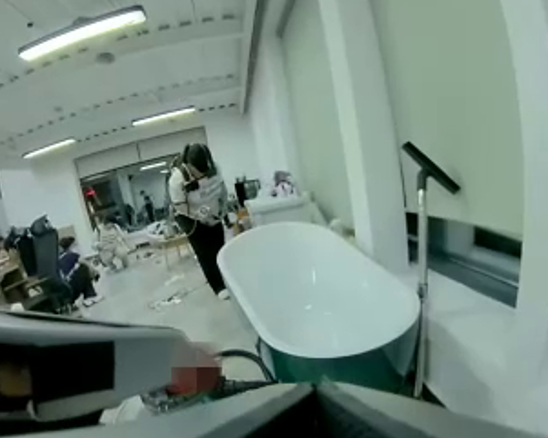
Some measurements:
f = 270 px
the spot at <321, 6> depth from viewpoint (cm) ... 125
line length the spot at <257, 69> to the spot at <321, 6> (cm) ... 274
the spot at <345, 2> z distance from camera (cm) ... 111
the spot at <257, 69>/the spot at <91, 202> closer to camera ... spot at <257, 69>
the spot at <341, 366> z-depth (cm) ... 65
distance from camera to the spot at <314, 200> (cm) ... 272
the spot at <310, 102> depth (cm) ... 229
